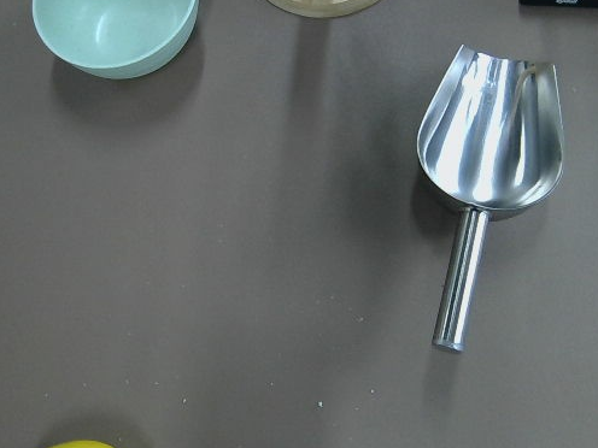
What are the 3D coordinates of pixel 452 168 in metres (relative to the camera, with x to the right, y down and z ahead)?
(0.108, -0.040, 0.399)

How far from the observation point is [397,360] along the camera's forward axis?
39.8 centimetres

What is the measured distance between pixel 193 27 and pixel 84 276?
0.23 m

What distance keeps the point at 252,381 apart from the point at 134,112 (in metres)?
0.24

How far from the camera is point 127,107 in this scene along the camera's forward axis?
46.3 cm

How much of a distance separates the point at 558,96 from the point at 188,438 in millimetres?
359

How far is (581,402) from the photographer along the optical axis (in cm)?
38.4

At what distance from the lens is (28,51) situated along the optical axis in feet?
1.59

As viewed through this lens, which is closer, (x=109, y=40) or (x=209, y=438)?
(x=209, y=438)

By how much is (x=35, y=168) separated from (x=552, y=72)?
1.350ft

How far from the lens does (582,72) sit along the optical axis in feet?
1.45

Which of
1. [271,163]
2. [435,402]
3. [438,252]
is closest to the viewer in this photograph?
[435,402]

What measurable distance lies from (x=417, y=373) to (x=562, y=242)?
0.14m

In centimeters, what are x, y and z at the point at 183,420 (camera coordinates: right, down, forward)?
(-8.3, 14.1, 39.8)

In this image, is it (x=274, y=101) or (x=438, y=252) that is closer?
(x=438, y=252)

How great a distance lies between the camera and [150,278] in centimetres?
42.5

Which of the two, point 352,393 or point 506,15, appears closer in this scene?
point 352,393

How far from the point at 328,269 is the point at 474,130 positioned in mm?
146

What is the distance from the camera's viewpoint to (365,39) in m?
0.46

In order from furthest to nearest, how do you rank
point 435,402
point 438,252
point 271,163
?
point 271,163 > point 438,252 > point 435,402

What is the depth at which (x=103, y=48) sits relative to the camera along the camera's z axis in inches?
18.48

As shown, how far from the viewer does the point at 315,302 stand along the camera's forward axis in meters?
0.41

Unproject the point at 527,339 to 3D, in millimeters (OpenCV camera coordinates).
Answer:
(157, 80, 396)
